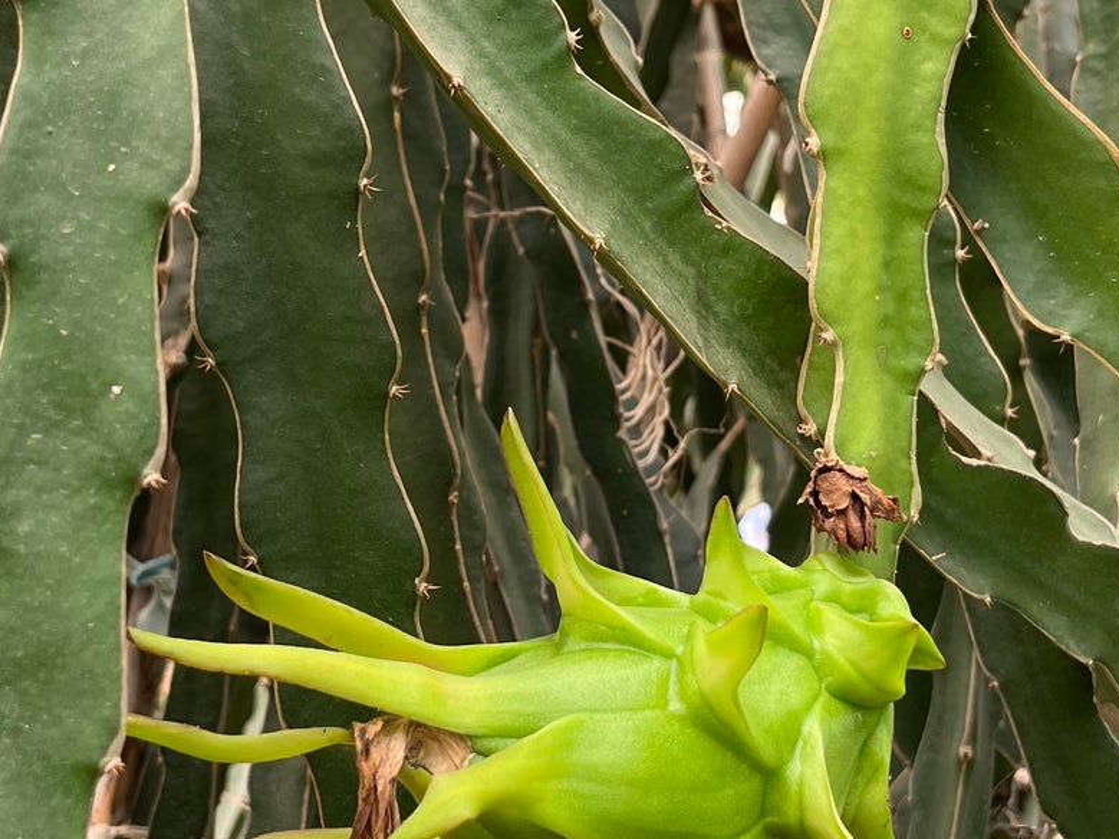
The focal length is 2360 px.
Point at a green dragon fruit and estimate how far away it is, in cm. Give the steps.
Location: (609, 736)
Opposite edges: (127, 724), (885, 747)
Size in pixels = sqrt((885 - 127)^2 + (747 - 724)^2) = 758 px
Physical size: about 13.9 cm
Depth = focal length * physical size / size in pixels = 2360 * 13.9 / 758 = 43.3 cm
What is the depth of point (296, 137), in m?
0.562
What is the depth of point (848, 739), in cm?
43.7
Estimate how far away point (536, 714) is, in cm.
43.1
